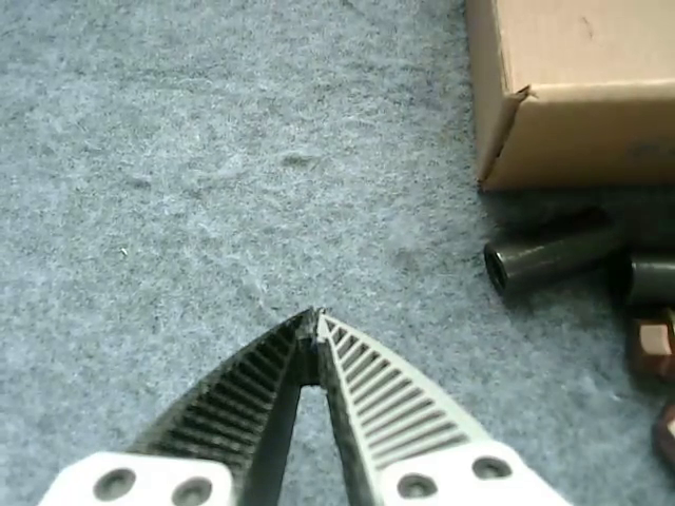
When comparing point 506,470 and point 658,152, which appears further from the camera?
point 658,152

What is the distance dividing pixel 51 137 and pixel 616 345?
8.41 inches

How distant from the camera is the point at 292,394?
0.373 feet

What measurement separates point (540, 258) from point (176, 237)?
0.119 m

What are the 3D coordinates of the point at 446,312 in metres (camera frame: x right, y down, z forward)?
(0.034, 0.018, 0.148)

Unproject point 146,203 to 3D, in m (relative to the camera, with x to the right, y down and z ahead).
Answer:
(-0.070, -0.018, 0.174)

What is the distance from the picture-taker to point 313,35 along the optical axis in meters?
0.183

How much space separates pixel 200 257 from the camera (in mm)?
165

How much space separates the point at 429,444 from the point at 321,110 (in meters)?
0.126

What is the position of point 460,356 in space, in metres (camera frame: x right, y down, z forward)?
(0.037, 0.031, 0.144)

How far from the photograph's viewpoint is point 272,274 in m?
0.159

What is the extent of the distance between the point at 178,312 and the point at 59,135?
0.092m

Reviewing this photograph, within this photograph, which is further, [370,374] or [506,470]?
[370,374]

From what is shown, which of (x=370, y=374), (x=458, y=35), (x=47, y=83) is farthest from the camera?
(x=47, y=83)

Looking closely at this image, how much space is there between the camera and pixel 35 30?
20.7 cm

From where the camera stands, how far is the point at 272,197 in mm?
167

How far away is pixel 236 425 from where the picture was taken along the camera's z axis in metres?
0.089

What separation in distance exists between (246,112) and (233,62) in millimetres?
23

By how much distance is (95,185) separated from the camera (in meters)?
0.180

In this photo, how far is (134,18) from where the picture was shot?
199 millimetres

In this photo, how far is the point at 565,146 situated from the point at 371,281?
6.8 cm

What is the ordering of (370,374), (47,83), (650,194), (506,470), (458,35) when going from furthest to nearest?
(47,83), (458,35), (650,194), (370,374), (506,470)

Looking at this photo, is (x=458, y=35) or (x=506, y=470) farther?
(x=458, y=35)
